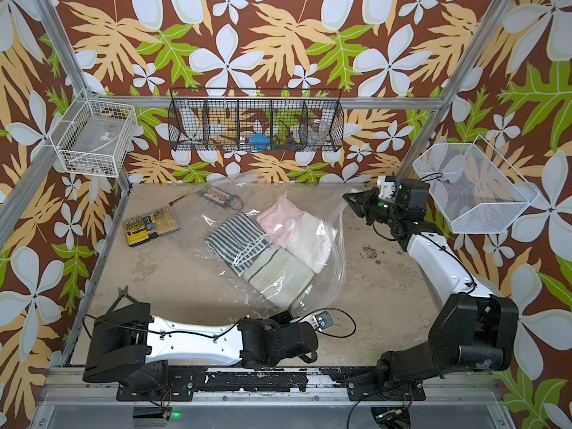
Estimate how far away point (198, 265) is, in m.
0.988
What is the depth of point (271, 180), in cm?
125.7
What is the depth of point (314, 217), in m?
0.920
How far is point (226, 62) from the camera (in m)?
0.865
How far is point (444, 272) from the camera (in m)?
0.507
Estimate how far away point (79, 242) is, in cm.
91.9
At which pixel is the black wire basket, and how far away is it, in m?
(205, 120), 0.985 m
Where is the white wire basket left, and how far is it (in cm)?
(90, 134), 89.0 cm
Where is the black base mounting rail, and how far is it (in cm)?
(181, 384), 75.8 cm
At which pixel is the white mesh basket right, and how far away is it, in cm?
(476, 191), 82.8 cm
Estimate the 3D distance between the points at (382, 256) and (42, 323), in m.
1.082
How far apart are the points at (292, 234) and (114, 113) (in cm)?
73.6
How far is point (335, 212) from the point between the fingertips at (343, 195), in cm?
6.4
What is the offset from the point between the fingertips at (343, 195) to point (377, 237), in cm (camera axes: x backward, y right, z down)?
11.7, 4.8, 11.7
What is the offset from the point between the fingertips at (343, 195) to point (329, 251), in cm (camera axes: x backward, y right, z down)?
-1.7, -3.8, 16.9
